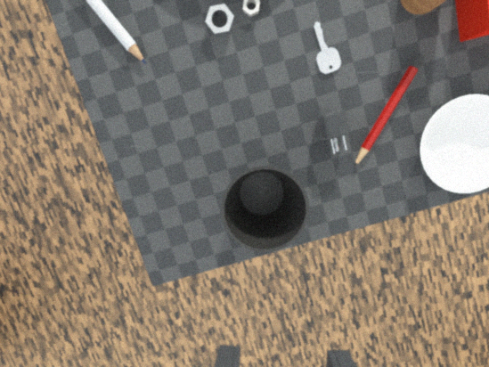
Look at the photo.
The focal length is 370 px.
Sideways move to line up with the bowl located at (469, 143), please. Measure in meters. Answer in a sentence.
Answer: For the fingers to line up with the bowl located at (469, 143), the hand should shift 0.225 meters to the right.
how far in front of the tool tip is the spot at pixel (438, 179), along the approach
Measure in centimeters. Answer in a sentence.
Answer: Moving straight along its axis, the tool tip reaches the level of the spot at pixel (438, 179) after 27.5 centimeters.
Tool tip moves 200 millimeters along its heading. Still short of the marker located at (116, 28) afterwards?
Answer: yes
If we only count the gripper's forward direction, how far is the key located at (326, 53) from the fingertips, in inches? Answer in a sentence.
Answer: Along where the gripper points, the separation between its tips and the key located at (326, 53) is 11.2 inches.
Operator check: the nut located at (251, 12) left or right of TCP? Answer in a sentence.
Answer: Aligning the TCP with the nut located at (251, 12) requires a shift to the left.
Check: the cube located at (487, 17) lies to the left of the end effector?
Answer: no
